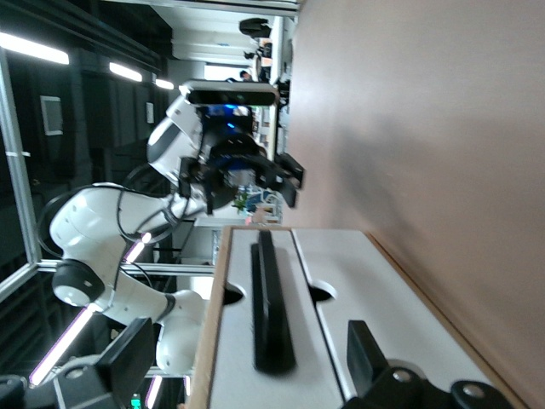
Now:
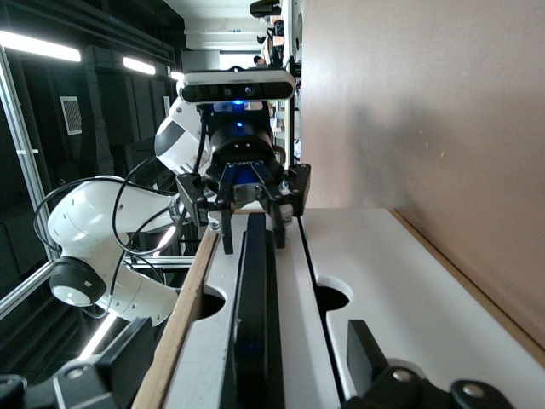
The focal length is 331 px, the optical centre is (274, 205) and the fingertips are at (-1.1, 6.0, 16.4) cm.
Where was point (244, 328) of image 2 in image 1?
[272, 307]
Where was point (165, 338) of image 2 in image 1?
[207, 319]
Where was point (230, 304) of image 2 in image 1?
[249, 296]
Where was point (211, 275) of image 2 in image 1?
[230, 274]
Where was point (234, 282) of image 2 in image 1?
[249, 280]
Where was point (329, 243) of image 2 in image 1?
[315, 255]
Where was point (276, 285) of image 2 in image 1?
[280, 284]
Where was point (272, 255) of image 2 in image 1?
[274, 261]
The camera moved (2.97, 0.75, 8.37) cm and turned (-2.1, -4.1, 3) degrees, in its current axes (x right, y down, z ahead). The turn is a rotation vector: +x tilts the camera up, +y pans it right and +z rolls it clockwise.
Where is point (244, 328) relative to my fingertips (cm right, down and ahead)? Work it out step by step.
Match in image 1: (272, 307)
Lens distortion: small
With the camera's turn undone = (272, 307) rotated by (2.1, 4.1, -3) degrees = (301, 293)
Parallax in x = 301 - 244 = 57 px
Pixels from centre = 301 - 274 = 27 px
Depth = (focal length × move right - pixels from centre × move ahead) / parallax = (331 × 2.97 - 27 × 8.37) / 57 = (983.07 - 225.99) / 57 = 757.08 / 57 = 13.3 cm
Right of the camera = (x - centre x) × depth / focal length = (244 - 274) × 13.3 / 331 = -1.2 cm
Down from the camera = (y - centre y) × depth / focal length = (328 - 205) × 13.3 / 331 = 4.9 cm
From the fingertips = (right, down, depth) - fingertips = (-1.2, 4.9, 13.3) - (-1.1, 6.0, 16.4) = (-0.1, -1.1, -3.1) cm
Would closing now pinch that exact spot? maybe
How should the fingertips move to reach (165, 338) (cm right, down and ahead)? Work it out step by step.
Match in image 1: (207, 319)
Lens distortion: small
With the camera's turn undone = (207, 319) rotated by (2.1, 4.1, -3) degrees = (238, 307)
Parallax in x = 238 - 165 = 73 px
Pixels from centre = 238 - 274 = -36 px
Depth = (focal length × move right - pixels from centre × move ahead) / parallax = (331 × 2.97 - (-36) × 8.37) / 73 = (983.07 - (-301.32)) / 73 = 1284.39 / 73 = 17.6 cm
Right of the camera = (x - centre x) × depth / focal length = (165 - 274) × 17.6 / 331 = -5.8 cm
Down from the camera = (y - centre y) × depth / focal length = (338 - 205) × 17.6 / 331 = 7.1 cm
From the fingertips = (right, down, depth) - fingertips = (-5.8, 7.1, 17.6) - (-1.1, 6.0, 16.4) = (-4.7, 1.1, 1.2) cm
Would closing now pinch that exact spot? maybe
